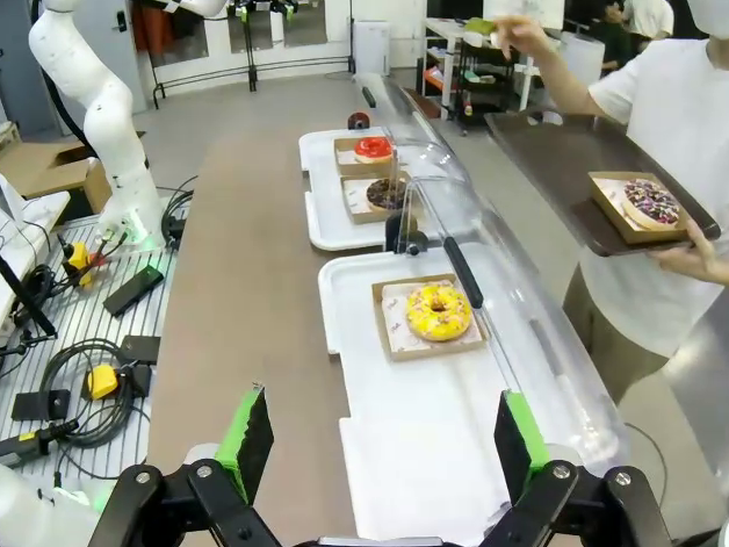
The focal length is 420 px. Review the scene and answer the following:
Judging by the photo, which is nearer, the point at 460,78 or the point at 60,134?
the point at 460,78

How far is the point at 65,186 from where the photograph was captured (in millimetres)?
2036

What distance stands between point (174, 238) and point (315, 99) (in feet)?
9.541

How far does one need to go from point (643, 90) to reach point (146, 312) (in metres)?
1.064

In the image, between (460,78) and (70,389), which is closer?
(70,389)

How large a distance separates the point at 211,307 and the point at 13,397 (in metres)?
0.536

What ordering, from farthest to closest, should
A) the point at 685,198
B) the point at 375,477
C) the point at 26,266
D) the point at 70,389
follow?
the point at 26,266 > the point at 70,389 > the point at 685,198 > the point at 375,477

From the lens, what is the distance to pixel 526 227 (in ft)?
7.258

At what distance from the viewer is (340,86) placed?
12.228 ft

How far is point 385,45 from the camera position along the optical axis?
3.694 meters

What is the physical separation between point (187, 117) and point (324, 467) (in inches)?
144.69

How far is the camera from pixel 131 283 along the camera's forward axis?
0.864 m

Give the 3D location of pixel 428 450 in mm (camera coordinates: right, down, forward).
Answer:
(76, 207, 465)

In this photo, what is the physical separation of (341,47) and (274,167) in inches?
143.01

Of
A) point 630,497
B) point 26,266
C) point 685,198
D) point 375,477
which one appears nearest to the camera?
point 630,497

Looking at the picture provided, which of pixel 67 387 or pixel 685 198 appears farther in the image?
pixel 67 387

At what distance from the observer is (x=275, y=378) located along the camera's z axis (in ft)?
1.803

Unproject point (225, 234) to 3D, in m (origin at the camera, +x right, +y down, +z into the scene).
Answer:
(-0.263, -0.076, 0.772)

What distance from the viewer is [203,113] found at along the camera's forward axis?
342.7 centimetres

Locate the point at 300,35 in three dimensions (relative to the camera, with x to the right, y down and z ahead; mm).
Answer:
(-649, -2413, 3791)

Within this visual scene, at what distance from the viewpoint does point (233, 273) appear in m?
0.697

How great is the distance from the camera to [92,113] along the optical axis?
2.372 feet

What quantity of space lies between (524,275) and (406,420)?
222 mm
